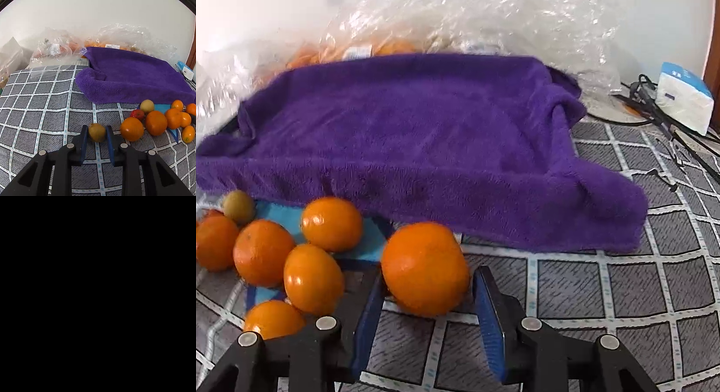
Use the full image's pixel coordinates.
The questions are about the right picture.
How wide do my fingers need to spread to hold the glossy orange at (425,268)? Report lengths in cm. That'd be about 3.4 cm.
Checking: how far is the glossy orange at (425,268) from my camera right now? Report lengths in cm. Depth: 10.0 cm.
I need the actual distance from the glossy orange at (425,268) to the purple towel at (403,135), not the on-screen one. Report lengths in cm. Roughly 13.9 cm.
